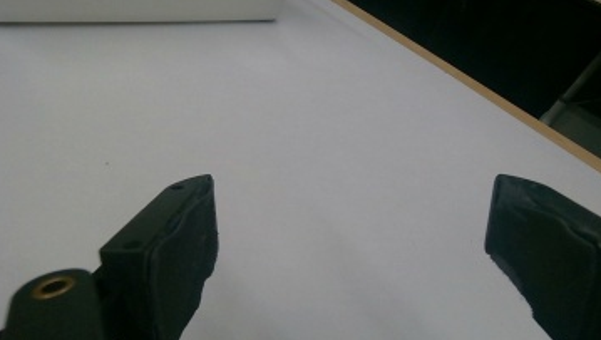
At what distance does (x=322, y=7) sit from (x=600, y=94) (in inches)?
60.35

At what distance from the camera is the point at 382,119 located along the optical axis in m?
0.310

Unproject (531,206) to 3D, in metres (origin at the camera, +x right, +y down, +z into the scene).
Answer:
(0.051, 0.008, 0.078)

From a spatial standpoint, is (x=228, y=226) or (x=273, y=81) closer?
(x=228, y=226)

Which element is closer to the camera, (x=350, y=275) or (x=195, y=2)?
(x=350, y=275)

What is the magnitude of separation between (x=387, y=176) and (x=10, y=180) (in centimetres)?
21.1

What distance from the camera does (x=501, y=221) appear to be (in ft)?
0.292

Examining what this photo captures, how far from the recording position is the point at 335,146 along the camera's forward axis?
0.865 ft

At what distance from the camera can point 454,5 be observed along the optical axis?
1.377 metres

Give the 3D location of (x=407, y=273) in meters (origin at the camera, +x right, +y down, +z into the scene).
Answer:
(0.059, 0.057, 0.195)

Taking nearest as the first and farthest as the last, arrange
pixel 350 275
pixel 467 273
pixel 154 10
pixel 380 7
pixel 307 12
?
pixel 350 275, pixel 467 273, pixel 154 10, pixel 307 12, pixel 380 7

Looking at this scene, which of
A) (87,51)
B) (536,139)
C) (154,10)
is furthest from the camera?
(536,139)

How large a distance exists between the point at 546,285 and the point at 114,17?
0.335 metres

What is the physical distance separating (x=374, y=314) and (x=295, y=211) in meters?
0.069

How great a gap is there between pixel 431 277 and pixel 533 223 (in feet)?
0.431

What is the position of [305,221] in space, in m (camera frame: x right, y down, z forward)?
(0.003, 0.029, 0.203)

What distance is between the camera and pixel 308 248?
0.191 metres

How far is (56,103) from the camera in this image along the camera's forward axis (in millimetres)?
220

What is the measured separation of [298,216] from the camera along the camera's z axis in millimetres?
205

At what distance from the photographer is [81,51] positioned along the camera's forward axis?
26.5 centimetres

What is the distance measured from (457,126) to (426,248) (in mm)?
174

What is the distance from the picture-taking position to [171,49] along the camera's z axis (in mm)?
300

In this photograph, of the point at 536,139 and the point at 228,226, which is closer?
the point at 228,226
